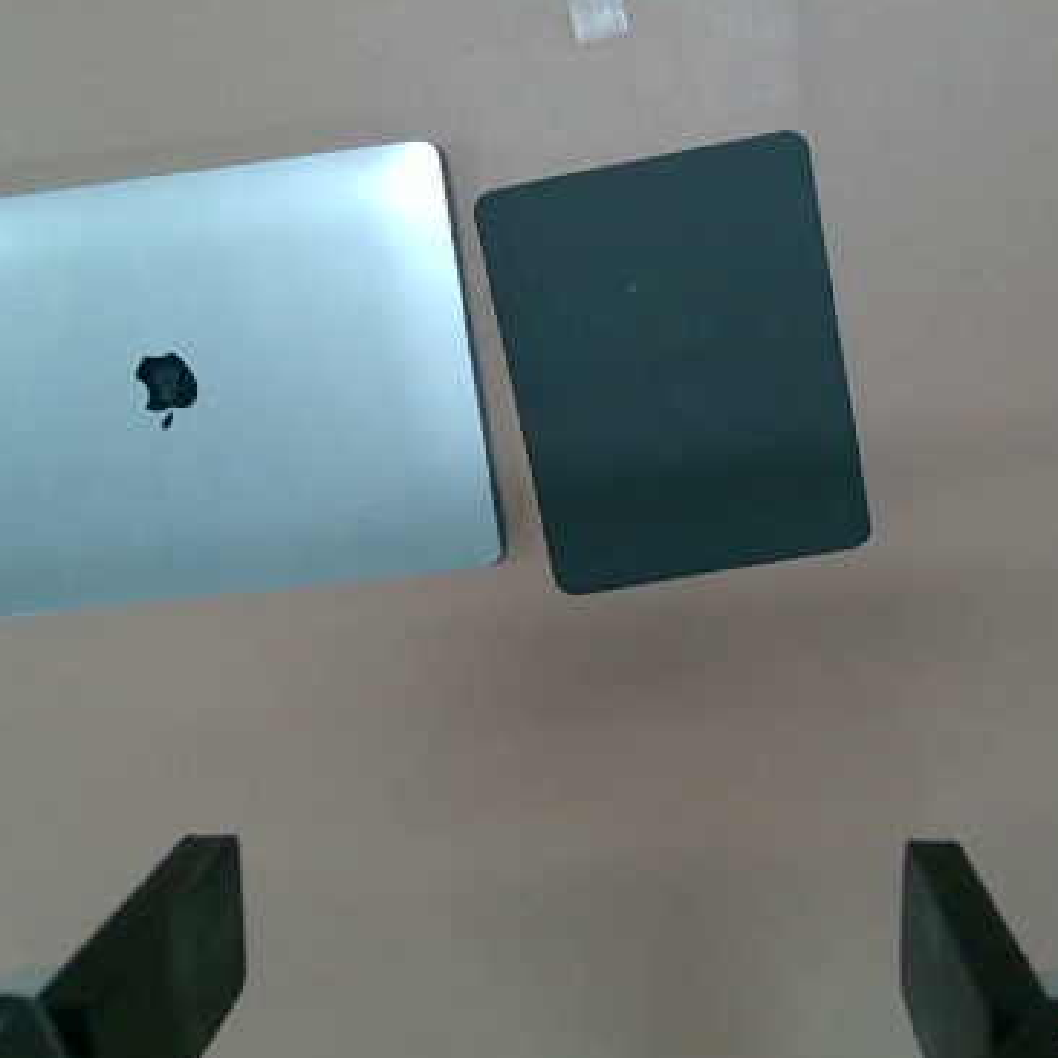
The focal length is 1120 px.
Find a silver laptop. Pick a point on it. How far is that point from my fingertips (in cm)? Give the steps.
Where the fingertips would meet: at (574, 867), depth ≈ 16.4 cm
Silver laptop: at (169, 385), depth ≈ 55.4 cm
Ahead = object depth − fingertip depth = 55.4 − 16.4 = 39.0 cm
Right of the fingertips ≈ -22.6 cm
Down from the fingertips ≈ -9.1 cm
Total distance = √(ahead² + right² + down²) = √(39.0² + (-22.6)² + (-9.1)²) = 46.0 cm
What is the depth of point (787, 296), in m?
0.539
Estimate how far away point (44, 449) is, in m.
0.565
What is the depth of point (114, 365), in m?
0.553
